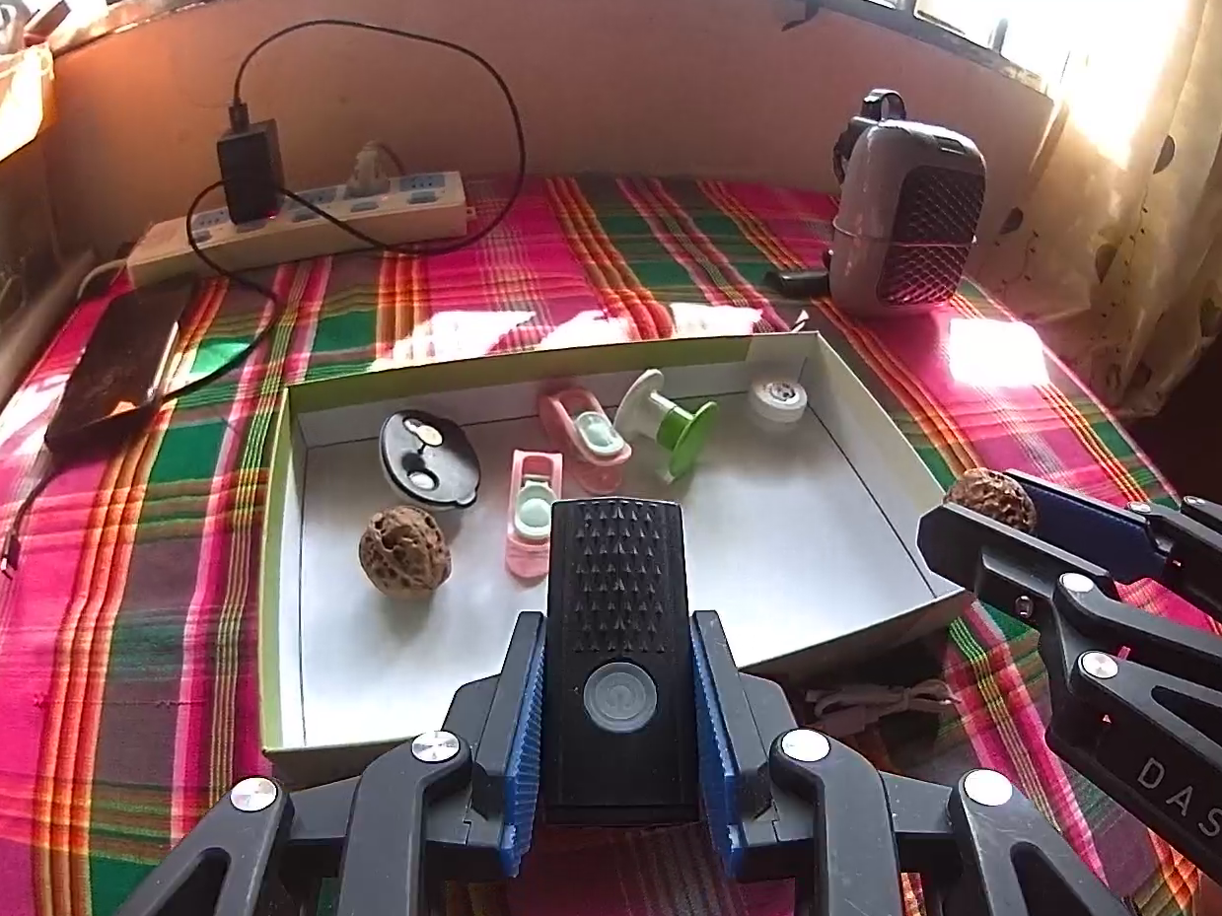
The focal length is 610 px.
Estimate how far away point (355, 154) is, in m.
0.427
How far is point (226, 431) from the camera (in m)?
0.242
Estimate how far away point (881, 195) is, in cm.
30.4
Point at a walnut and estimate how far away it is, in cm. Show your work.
Pixel: (404, 554)
Opposite edges: (388, 508), (417, 596)
Size in pixels = sqrt((417 - 388)**2 + (596 - 508)**2) = 93 px
True size ~ 3.0 cm
Distance = focal length * true size / size in pixels = 610 * 3.0 / 93 = 19.7 cm
